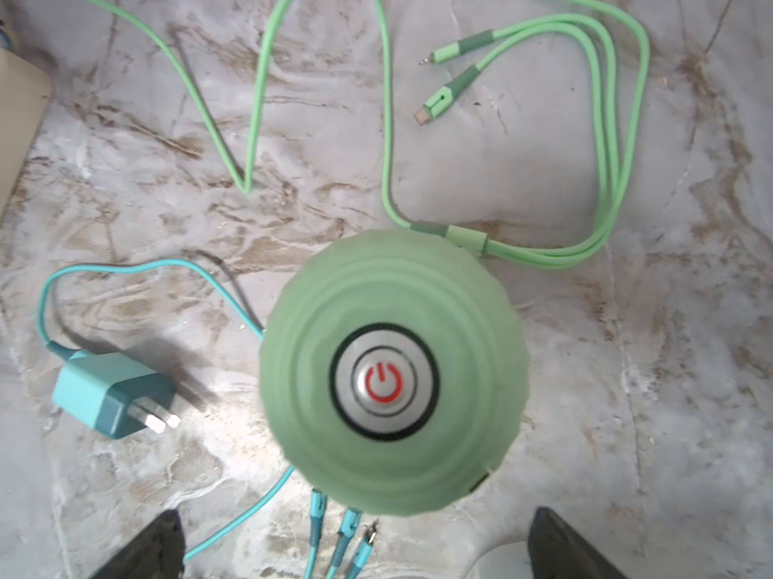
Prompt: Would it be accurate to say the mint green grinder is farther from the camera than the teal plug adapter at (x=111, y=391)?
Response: no

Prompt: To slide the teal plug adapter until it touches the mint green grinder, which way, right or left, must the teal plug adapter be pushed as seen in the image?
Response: right

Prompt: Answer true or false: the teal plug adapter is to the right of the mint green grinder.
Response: false

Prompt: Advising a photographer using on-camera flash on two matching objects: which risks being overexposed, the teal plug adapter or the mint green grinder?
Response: the mint green grinder

